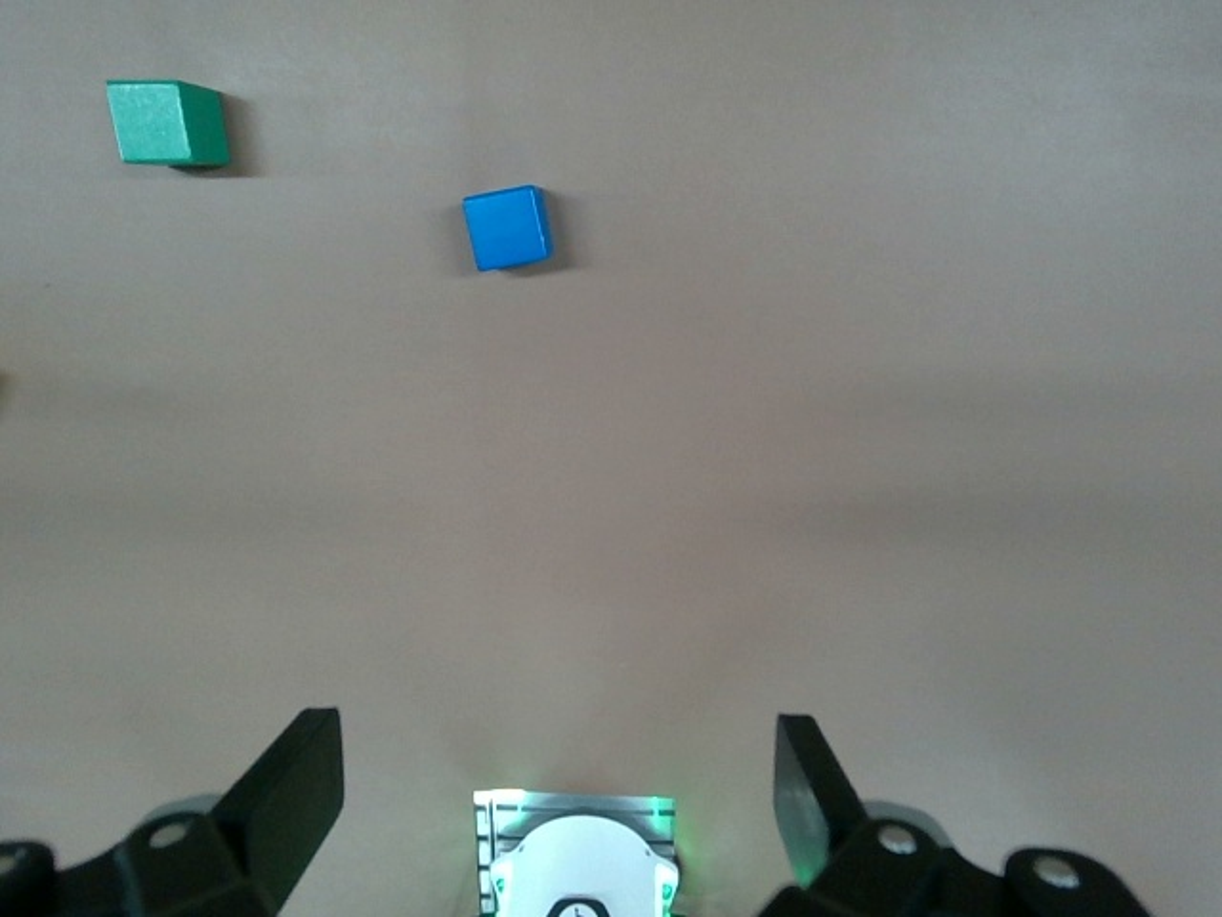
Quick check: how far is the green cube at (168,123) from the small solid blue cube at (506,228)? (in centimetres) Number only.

23.0

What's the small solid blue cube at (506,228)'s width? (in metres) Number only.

0.055

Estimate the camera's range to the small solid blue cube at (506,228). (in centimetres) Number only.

50.0

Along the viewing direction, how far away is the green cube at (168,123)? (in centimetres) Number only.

48.1

